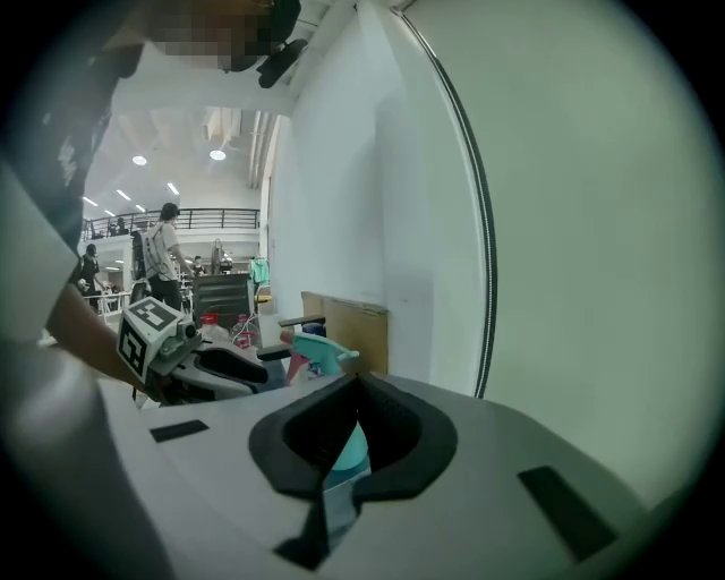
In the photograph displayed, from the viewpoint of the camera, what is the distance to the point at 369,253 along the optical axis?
38.0 centimetres

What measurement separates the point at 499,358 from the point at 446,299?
25.6cm

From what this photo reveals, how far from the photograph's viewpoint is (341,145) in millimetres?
473

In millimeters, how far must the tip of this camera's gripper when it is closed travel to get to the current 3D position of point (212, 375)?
176

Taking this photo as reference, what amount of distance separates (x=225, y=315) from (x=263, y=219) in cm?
513.9

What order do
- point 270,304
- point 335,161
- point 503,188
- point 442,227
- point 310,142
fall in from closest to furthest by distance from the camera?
point 442,227
point 503,188
point 335,161
point 310,142
point 270,304

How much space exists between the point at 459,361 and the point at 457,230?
0.251m

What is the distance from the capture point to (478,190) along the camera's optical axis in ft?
1.074

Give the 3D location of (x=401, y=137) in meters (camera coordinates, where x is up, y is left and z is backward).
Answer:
(0.261, -0.072, -0.243)

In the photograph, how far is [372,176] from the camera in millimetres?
357

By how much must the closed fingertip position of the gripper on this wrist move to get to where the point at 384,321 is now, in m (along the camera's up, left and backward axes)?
(-0.011, -0.050, -0.202)

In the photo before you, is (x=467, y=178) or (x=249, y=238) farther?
(x=249, y=238)

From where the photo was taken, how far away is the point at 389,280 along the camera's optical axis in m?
0.307

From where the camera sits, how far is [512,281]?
0.984 ft

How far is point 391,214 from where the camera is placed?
0.290m

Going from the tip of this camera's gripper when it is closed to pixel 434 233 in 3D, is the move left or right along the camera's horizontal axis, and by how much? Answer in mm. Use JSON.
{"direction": "right", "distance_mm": 111}

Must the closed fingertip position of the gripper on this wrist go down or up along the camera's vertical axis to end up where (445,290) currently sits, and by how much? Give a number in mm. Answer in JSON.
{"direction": "up", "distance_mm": 46}

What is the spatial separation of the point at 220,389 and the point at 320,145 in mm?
879

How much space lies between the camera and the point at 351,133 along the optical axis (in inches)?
16.61

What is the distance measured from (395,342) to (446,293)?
0.123 m

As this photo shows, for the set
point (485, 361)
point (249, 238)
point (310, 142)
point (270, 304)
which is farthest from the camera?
point (249, 238)

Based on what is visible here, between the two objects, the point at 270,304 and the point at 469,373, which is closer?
the point at 469,373

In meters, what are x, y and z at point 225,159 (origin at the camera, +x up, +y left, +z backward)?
(4.263, 4.526, -4.090)

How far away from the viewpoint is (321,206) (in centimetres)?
61.6

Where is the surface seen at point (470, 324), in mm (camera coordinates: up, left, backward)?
(-80, -228, -318)

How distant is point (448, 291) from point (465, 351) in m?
0.163

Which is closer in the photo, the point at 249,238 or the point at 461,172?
the point at 461,172
